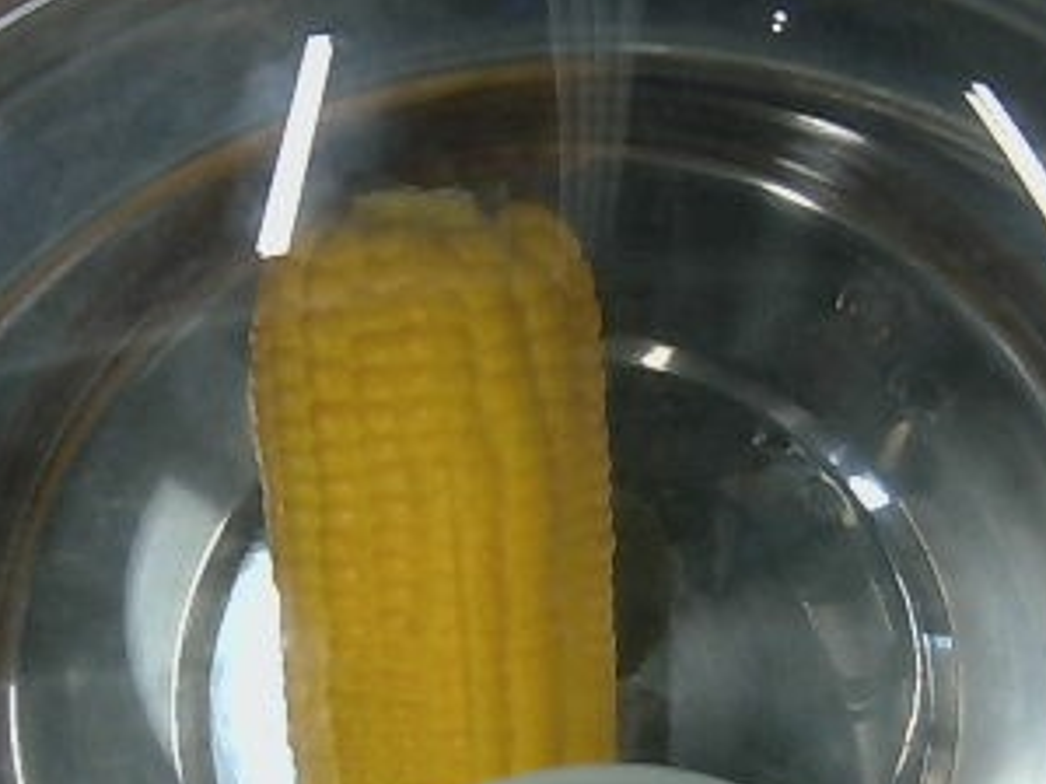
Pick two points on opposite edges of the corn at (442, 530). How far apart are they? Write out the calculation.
True span ~ 4.7 cm
Opposite edges: (272, 548), (606, 513)
Span in pixels = sqrt((606 - 272)**2 + (548 - 513)**2) = 336 px
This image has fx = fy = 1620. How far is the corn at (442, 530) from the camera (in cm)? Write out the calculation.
Depth = focal length * true span / span in pixels = 1620 * 4.7 / 336 = 22.7 cm
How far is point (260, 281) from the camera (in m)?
0.22
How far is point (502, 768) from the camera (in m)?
0.23
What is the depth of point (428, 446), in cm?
21.4
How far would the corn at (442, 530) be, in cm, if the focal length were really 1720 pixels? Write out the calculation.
Depth = focal length * true span / span in pixels = 1720 * 4.7 / 336 = 24.1 cm
